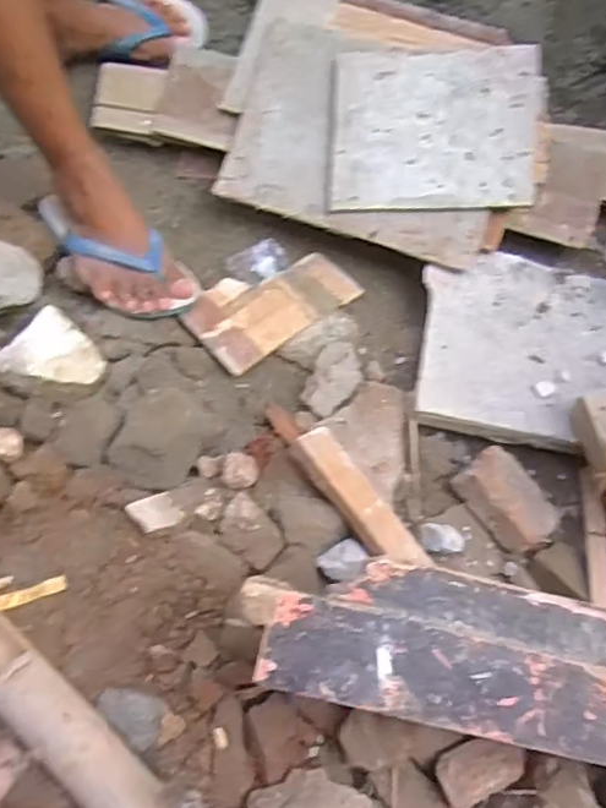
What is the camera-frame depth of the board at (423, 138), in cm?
85.4
